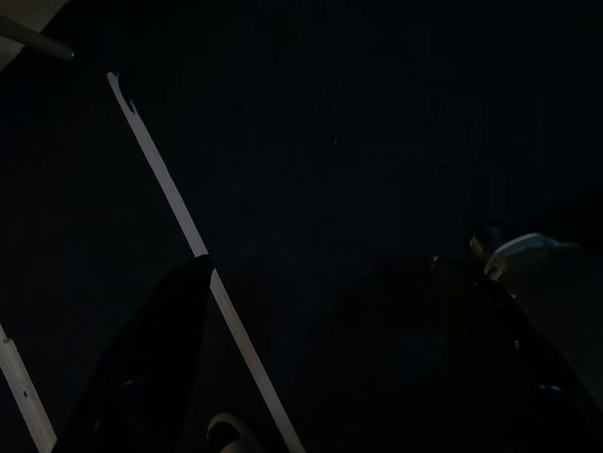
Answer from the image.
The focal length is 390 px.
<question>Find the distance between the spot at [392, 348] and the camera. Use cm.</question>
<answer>64.3 cm.</answer>
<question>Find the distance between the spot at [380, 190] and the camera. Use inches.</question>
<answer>24.4 in.</answer>
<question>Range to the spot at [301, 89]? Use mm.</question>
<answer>634 mm.</answer>
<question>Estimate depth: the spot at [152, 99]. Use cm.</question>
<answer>71.2 cm.</answer>
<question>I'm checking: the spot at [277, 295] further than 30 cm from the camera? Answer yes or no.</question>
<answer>Yes.</answer>
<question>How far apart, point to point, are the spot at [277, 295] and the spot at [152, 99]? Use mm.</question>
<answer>431 mm.</answer>
